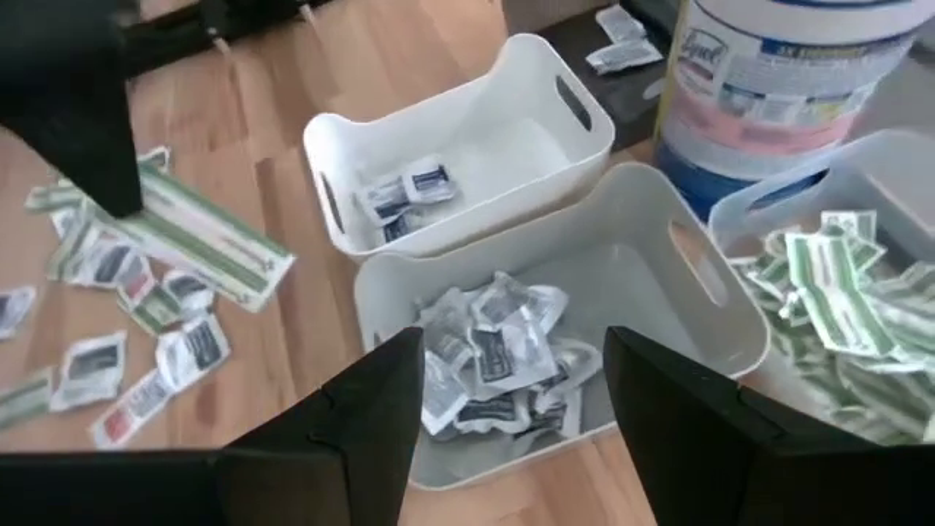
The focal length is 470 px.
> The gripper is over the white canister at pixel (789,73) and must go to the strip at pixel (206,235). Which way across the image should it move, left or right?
left
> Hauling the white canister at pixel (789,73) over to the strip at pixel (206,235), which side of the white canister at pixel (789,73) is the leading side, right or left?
left
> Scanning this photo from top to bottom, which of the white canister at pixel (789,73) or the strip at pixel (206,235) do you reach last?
the strip
